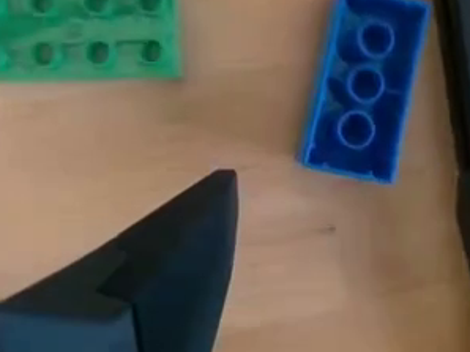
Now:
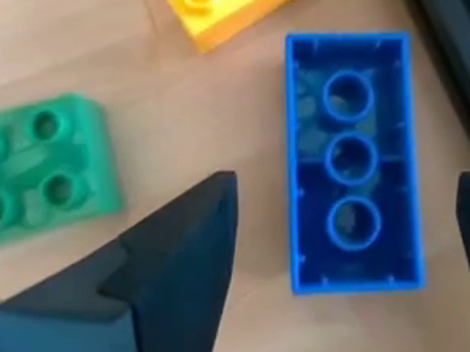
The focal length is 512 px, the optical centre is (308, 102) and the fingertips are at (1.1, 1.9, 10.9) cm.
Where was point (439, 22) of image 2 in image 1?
[454, 0]
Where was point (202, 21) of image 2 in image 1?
out of view
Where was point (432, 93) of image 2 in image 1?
[432, 50]
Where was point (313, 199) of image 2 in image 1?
[332, 106]
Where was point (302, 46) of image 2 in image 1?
out of view
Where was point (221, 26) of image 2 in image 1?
out of view
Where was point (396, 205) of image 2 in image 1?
[388, 125]
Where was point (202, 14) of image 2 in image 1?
out of view
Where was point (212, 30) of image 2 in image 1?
out of view
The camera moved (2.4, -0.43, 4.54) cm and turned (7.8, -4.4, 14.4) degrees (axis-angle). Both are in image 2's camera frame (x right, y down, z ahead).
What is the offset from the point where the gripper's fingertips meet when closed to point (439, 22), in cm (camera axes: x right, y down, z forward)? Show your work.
Match in image 1: (454, 0)
Lens distortion: small
Without the rotation = (454, 0) rotated by (-7.8, 4.4, -14.4) degrees = (472, 31)
Shift in x = 472 - 439 = 33 px
Pixels from centre = 472 - 308 = 164 px
Depth = (focal length * move right - pixels from centre * move ahead) / shift = (512 * 2.4 - 164 * 4.54) / 33 = (1228.8 - 744.56) / 33 = 484.24 / 33 = 14.7 cm
Right of the camera = (x - centre x) * depth / focal length = (439 - 308) * 14.7 / 512 = 3.8 cm
Down from the camera = (y - centre y) * depth / focal length = (22 - 102) * 14.7 / 512 = -2.3 cm
From the fingertips = (right, down, depth) - fingertips = (3.8, -2.3, 14.7) - (1.1, 1.9, 10.9) = (2.7, -4.2, 3.8) cm
Between the fingers? no
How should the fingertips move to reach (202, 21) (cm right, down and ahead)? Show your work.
Match in image 1: out of view, so can't triangulate
Depth ≈ 13.3 cm
Right of the camera = (x - centre x) * depth / focal length = (202 - 308) * 13.3 / 512 = -2.8 cm
Down from the camera = (y - centre y) * depth / focal length = (21 - 102) * 13.3 / 512 = -2.1 cm
From the fingertips = (right, down, depth) - fingertips = (-2.8, -2.1, 13.3) - (1.1, 1.9, 10.9) = (-3.9, -4.0, 2.4) cm
Between the fingers? no
